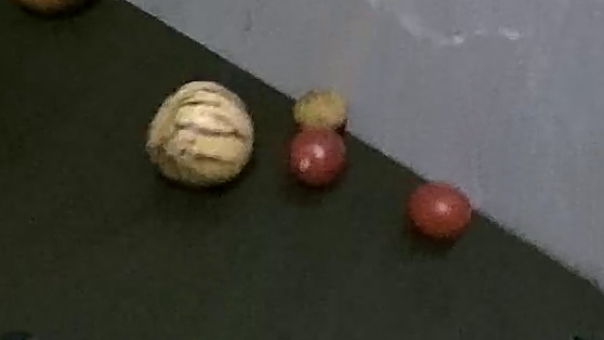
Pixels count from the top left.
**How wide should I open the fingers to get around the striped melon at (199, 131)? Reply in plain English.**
Around 0.051 metres, I'd say.

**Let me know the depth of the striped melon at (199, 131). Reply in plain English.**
Somewhere near 0.380 metres.

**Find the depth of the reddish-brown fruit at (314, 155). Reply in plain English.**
Looks like 0.409 metres.

